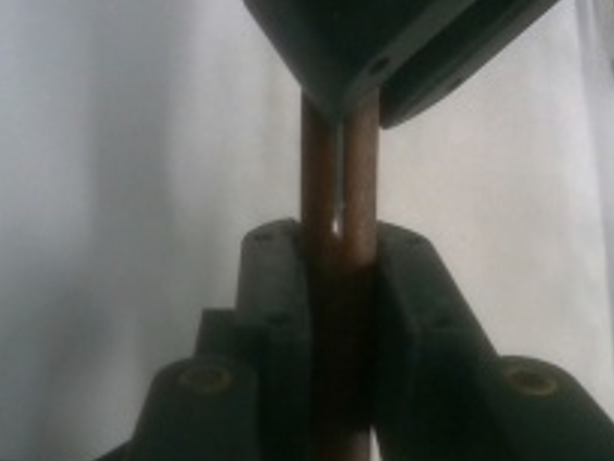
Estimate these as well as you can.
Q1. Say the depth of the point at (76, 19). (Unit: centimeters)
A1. Maybe 11.3 centimeters.

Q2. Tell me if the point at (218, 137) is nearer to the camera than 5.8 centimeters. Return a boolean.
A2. False

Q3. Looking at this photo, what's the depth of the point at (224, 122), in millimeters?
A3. Close to 130 millimeters.

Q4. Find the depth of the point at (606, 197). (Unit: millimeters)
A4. It's 229 millimeters away.

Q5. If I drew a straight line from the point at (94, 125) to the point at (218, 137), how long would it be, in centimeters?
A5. Close to 2.5 centimeters.

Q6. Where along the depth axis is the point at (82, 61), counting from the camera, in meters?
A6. Looks like 0.112 meters.

